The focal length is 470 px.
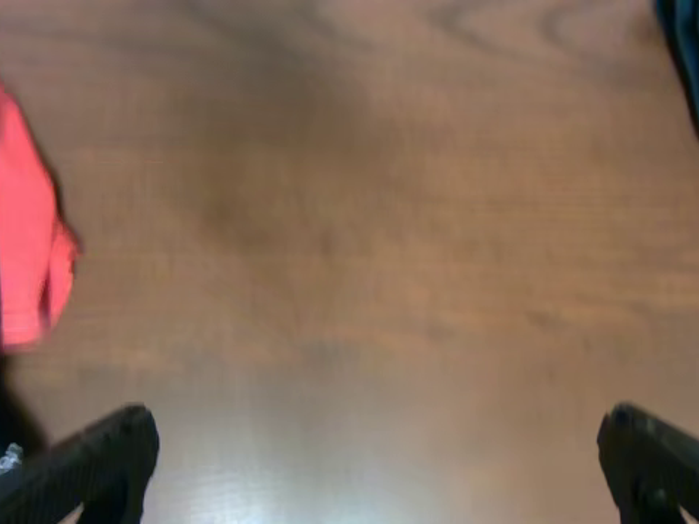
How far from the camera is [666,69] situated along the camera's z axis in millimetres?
405

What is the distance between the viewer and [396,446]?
0.318m

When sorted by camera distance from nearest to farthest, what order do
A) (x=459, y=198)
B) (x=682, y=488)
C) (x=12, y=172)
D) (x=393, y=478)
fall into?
1. (x=682, y=488)
2. (x=12, y=172)
3. (x=393, y=478)
4. (x=459, y=198)

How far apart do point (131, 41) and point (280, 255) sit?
0.180 m

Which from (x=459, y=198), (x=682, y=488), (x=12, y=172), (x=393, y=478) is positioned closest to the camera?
(x=682, y=488)

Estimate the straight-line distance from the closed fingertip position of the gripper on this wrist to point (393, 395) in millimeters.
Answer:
237

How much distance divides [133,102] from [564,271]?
0.335m

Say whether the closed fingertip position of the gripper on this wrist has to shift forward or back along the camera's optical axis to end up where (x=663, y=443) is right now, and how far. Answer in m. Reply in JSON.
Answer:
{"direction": "back", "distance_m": 0.022}

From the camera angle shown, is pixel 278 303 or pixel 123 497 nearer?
pixel 123 497

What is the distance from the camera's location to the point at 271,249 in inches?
12.84

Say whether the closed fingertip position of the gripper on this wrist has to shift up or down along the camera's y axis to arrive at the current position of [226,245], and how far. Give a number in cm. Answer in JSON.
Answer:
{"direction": "up", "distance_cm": 4.5}

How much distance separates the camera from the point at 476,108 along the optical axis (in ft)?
1.209

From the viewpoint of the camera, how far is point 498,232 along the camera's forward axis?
0.355m

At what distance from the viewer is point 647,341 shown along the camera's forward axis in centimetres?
36.0

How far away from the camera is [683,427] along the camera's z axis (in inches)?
13.92

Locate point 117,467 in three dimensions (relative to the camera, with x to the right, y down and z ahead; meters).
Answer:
(-0.040, 0.036, 0.084)

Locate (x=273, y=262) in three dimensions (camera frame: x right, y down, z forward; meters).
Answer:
(-0.051, 0.000, 0.325)

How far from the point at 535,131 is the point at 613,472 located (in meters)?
0.336

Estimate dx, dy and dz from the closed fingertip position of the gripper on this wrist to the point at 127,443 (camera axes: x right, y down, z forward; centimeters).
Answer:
(-4.6, -0.1, -0.7)

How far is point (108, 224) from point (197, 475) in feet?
0.550

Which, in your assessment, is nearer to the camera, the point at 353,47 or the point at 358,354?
the point at 358,354

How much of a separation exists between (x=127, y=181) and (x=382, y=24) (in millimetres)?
222

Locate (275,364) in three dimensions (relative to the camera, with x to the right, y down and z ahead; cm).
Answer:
(-4.8, 6.7, 31.5)

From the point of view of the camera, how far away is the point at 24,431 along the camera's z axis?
0.286 m

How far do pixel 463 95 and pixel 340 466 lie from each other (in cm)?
28.9

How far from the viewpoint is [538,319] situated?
1.144 feet

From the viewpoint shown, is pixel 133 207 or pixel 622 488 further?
pixel 133 207
